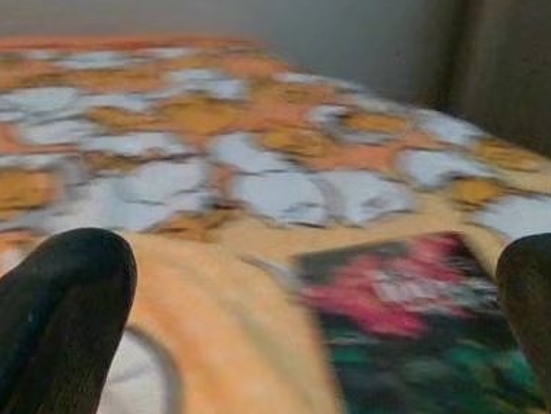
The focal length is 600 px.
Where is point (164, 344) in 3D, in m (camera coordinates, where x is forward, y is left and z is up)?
(0.347, 0.065, -0.081)

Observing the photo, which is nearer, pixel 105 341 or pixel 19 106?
pixel 105 341

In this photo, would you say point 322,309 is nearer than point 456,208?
Yes

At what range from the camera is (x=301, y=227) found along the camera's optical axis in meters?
0.556

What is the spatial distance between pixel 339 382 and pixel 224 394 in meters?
0.068

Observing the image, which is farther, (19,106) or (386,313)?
(19,106)

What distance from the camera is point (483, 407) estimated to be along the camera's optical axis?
0.321 meters

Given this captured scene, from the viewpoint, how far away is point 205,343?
1.141 ft

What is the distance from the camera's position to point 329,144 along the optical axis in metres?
0.783

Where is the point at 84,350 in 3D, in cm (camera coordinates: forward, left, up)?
(8.0, 2.6, -1.9)

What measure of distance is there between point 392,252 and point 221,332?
0.170 meters

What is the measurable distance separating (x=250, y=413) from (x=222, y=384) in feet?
0.078

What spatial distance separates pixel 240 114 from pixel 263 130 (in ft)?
0.234

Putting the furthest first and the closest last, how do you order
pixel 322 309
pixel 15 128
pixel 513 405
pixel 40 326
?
pixel 15 128 > pixel 322 309 > pixel 513 405 > pixel 40 326

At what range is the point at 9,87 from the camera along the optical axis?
34.97 inches

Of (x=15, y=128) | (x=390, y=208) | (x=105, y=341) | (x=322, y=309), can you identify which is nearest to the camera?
(x=105, y=341)

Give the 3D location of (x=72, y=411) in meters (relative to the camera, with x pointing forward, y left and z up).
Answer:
(0.076, 0.026, -0.027)

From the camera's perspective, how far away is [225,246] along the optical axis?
0.513 metres

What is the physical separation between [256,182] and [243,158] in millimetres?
73

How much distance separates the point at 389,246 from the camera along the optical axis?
0.477 metres

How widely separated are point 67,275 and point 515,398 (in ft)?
1.019

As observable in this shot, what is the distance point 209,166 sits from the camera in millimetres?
680

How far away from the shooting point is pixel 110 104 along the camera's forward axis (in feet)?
2.807
